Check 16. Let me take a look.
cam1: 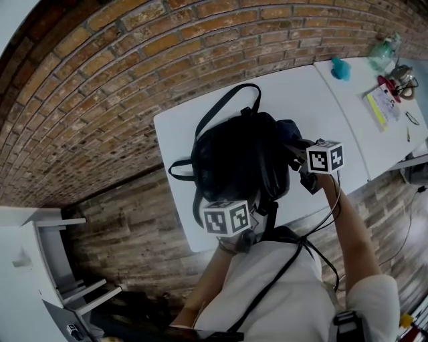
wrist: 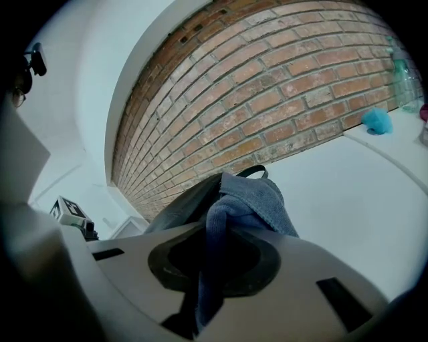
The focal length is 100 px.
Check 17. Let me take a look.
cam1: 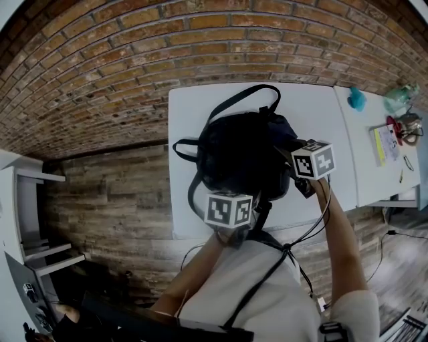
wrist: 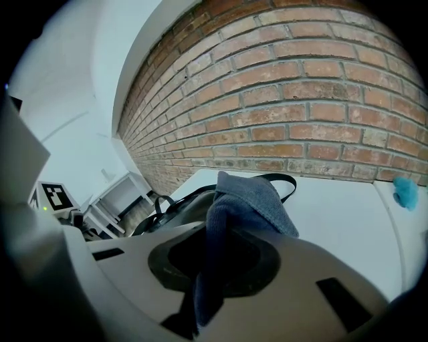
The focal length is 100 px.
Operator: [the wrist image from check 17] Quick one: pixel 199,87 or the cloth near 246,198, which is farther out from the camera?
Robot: pixel 199,87
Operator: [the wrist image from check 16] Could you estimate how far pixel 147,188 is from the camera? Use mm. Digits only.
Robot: 884
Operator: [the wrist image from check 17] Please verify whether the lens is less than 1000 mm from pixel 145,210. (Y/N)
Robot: N.
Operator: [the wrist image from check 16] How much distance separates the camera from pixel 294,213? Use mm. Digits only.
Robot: 164
